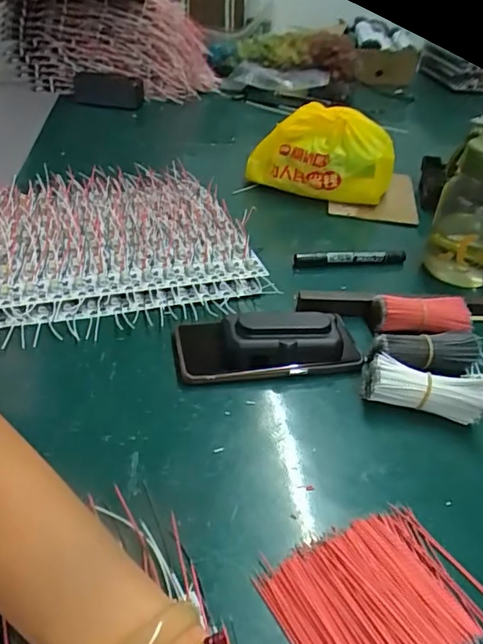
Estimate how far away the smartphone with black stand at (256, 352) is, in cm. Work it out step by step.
Edges: (174, 353), (352, 337)
True span ≈ 16.1 cm
Apparent span = sqrt((352 - 174)^2 + (353 - 337)^2) = 179 px
Focal length ≈ 510 px
Distance from the camera = focal length * true span / apparent span = 510 * 16.1 / 179 = 45.9 cm
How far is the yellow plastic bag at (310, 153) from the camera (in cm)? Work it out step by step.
Edges: (251, 151), (390, 181)
True span ≈ 19.5 cm
Apparent span = sqrt((390 - 251)^2 + (181 - 151)^2) = 142 px
Distance from the camera = focal length * true span / apparent span = 510 * 19.5 / 142 = 70.0 cm
